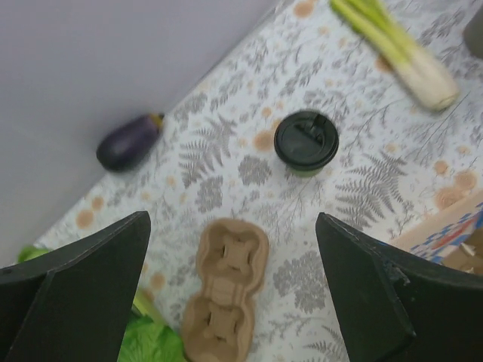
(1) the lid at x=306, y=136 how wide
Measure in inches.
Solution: 3.3
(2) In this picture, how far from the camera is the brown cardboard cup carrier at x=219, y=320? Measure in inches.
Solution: 18.4
